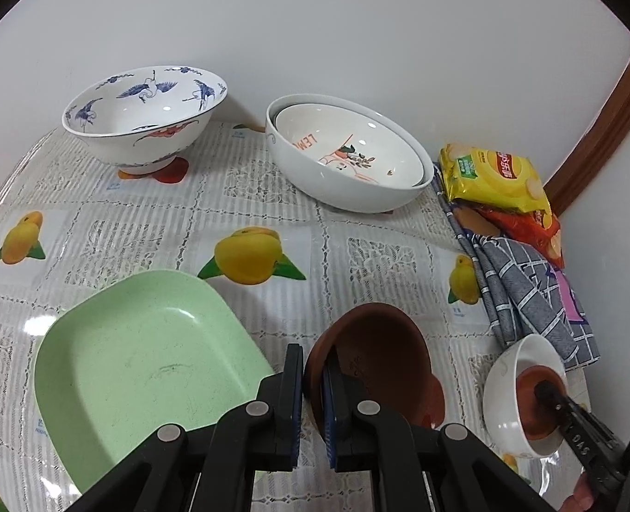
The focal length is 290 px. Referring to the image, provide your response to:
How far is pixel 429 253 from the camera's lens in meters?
0.30

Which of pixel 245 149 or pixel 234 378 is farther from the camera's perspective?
pixel 245 149

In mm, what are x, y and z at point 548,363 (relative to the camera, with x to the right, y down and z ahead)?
(249, 106, 209)

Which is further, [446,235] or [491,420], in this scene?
[446,235]

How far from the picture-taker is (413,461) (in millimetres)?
49

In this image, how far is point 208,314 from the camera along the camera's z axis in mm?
168

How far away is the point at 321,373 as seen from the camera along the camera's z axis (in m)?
0.10

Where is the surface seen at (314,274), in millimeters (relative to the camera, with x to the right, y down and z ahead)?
(-1, 16, 245)

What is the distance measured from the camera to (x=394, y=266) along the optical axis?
0.28 meters

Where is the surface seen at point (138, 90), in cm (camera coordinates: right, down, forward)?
(-22.0, -21.7, 26.6)

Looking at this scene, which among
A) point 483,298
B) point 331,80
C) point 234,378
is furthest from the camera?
point 331,80

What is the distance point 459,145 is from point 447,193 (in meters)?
0.09

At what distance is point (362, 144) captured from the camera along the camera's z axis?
367 mm

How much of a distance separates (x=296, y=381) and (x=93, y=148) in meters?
0.26

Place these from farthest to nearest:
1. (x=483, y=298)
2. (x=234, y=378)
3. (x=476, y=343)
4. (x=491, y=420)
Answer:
(x=483, y=298), (x=476, y=343), (x=491, y=420), (x=234, y=378)

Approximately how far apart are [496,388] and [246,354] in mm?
206

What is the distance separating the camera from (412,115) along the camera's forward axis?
38.7 cm

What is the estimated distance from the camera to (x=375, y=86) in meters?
0.35

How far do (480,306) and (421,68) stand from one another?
33.3cm

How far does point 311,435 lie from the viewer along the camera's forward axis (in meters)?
0.17

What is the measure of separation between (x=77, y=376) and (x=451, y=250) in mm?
395

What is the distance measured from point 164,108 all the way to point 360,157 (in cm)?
26.6

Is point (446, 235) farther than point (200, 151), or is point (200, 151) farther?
point (446, 235)
